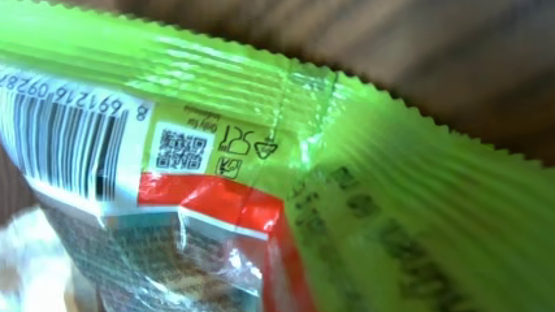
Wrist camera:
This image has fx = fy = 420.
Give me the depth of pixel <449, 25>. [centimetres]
6.3 cm
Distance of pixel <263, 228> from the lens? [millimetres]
83 mm
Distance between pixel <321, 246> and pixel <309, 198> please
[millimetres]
11 mm
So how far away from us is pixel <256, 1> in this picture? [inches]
3.3 in
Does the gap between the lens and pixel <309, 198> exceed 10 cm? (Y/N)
N
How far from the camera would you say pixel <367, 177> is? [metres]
0.072 m
